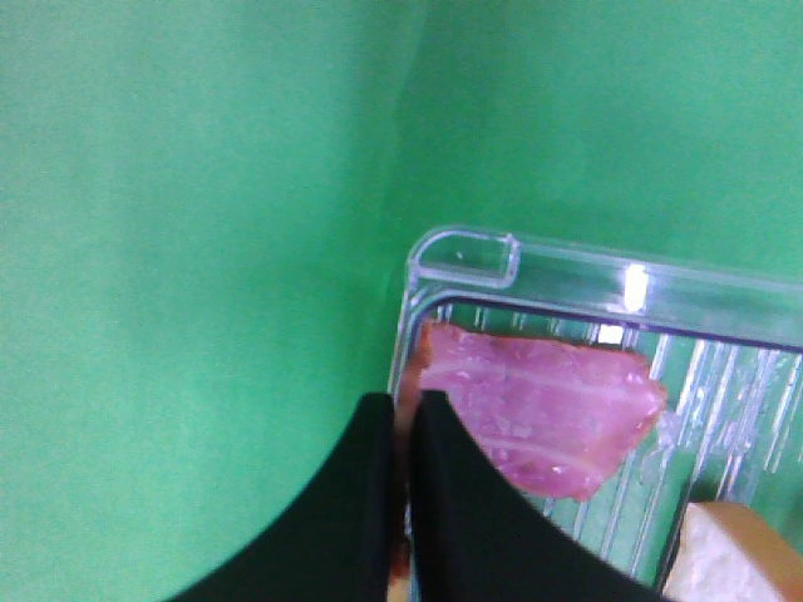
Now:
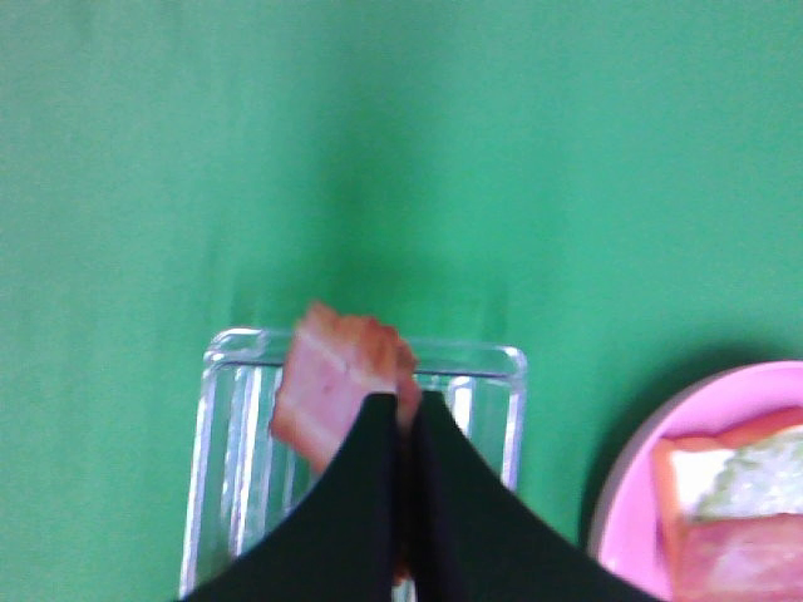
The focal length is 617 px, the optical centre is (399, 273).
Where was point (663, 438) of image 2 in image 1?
out of view
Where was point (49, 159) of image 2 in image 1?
out of view
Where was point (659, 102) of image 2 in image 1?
out of view
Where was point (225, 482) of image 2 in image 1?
hidden
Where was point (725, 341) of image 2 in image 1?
out of view
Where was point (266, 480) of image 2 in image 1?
hidden
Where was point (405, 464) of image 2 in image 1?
on the gripper
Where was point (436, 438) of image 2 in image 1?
on the gripper
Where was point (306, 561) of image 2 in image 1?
on the gripper
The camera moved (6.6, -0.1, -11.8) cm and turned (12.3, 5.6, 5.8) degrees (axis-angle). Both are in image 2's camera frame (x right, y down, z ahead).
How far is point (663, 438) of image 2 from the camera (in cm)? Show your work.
Same point in image 1: out of view, so can't triangulate
Estimated depth: about 32.1 cm
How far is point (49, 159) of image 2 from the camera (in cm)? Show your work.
Same point in image 1: out of view, so can't triangulate
Estimated depth: about 26.9 cm
